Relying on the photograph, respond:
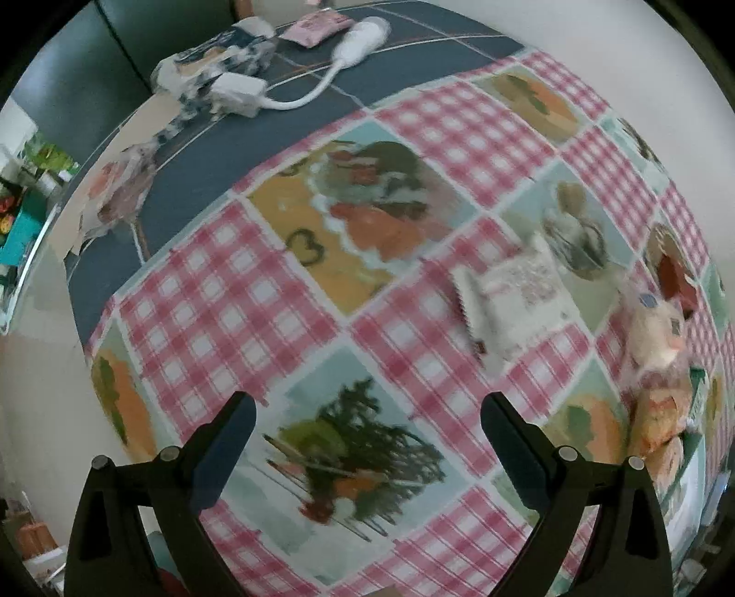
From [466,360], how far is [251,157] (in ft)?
0.691

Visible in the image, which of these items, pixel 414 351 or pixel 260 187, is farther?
pixel 260 187

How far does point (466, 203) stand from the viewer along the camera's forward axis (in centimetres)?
17.4

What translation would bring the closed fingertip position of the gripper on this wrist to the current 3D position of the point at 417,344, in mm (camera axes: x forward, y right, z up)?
(25, 29, 18)

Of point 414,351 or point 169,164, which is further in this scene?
point 169,164

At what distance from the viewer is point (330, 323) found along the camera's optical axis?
157mm

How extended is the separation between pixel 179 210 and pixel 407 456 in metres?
0.233

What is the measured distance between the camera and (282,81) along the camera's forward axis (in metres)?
0.203

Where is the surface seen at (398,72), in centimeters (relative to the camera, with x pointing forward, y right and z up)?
(20.6, 3.3, 24.5)

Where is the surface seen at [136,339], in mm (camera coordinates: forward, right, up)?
(150, -163, -17)

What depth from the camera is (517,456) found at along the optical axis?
75mm

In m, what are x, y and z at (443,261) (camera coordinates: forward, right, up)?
(0.165, 0.047, 0.032)

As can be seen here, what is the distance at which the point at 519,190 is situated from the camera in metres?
0.177

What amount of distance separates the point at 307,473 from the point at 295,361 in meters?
0.065

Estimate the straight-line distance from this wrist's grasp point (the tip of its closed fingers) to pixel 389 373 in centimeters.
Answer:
2.5

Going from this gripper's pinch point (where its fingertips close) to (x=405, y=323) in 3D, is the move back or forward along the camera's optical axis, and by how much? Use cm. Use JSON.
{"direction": "forward", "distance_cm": 2.7}

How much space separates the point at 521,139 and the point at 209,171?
269mm

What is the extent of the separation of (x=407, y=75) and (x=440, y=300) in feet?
0.778

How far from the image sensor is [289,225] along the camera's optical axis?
0.169 metres

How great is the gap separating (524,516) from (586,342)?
5.07 inches

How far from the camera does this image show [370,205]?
0.566 ft

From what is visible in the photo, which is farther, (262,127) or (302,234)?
(262,127)

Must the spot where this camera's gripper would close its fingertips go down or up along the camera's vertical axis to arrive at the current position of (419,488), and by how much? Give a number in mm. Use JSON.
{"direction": "down", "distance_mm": 65}

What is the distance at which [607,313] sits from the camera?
0.524ft

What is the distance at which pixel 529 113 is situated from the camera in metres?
0.199
